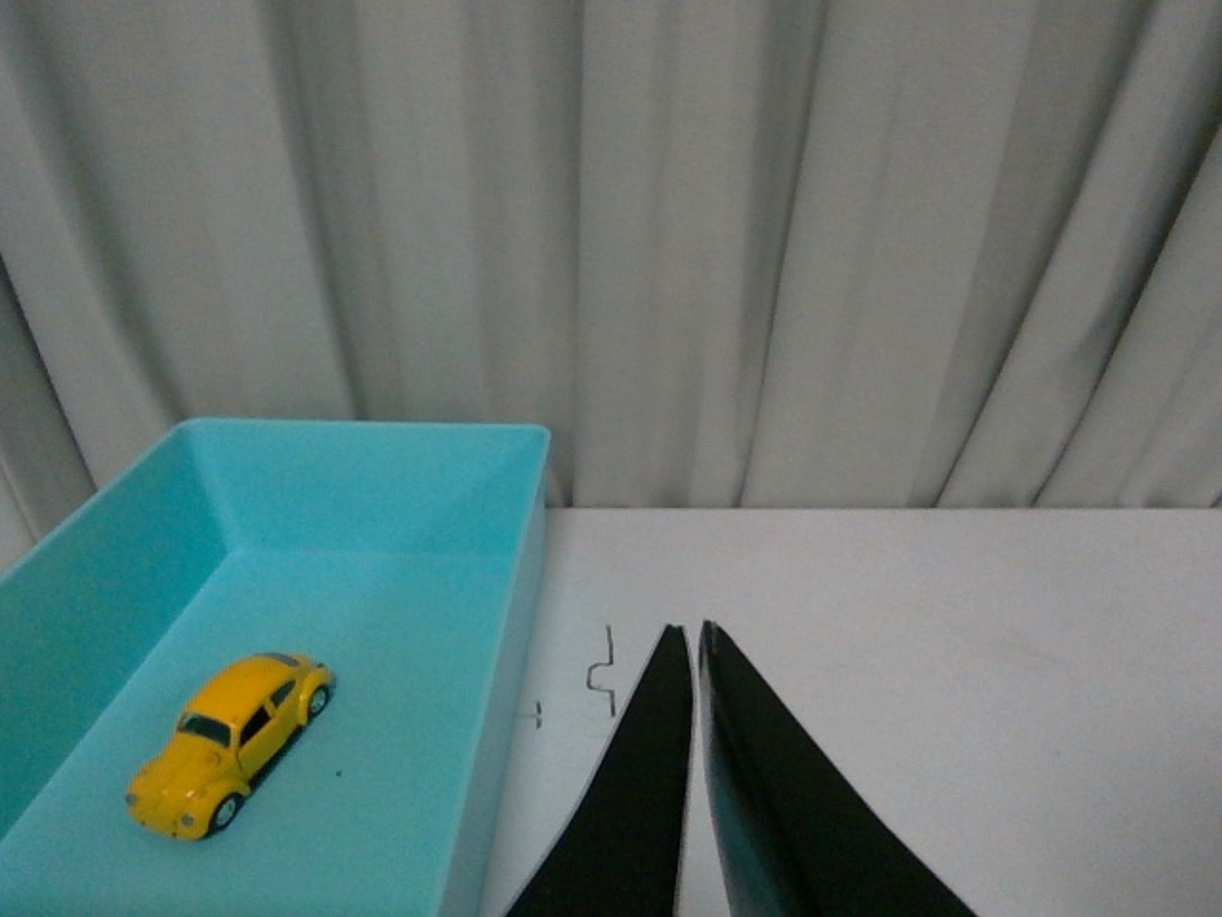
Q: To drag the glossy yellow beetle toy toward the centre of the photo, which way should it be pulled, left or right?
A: Right
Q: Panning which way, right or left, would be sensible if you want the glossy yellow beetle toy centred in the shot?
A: Left
